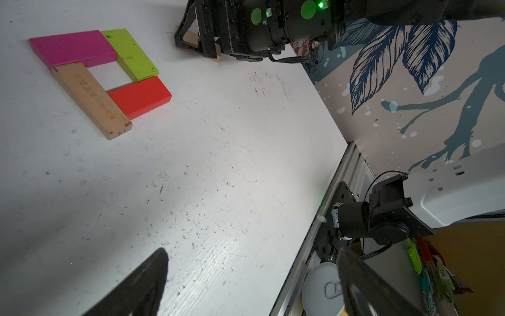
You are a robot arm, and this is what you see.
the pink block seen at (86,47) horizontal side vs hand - Left
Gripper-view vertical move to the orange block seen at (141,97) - Up
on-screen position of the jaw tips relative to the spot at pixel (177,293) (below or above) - Above
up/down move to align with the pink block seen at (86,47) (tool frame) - 9.8 cm up
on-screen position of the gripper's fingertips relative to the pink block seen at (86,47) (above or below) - Below
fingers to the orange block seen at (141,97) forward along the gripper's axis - 15.0 cm
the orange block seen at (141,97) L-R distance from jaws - 12.8 cm to the left
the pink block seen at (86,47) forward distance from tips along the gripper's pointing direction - 15.4 cm
